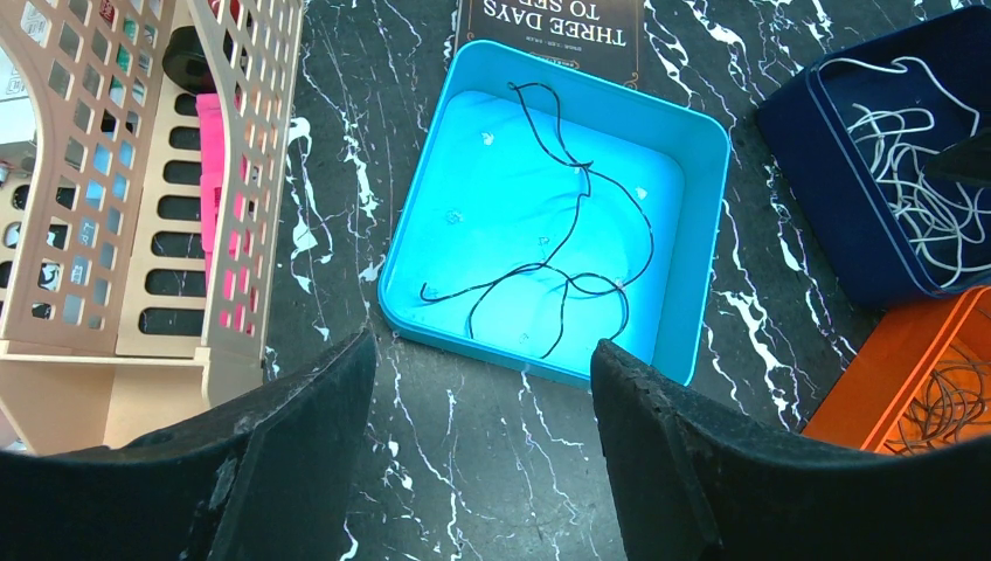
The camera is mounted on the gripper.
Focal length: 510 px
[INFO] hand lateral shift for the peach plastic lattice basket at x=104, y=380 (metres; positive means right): -0.21
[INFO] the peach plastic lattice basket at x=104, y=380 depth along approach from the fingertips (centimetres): 5
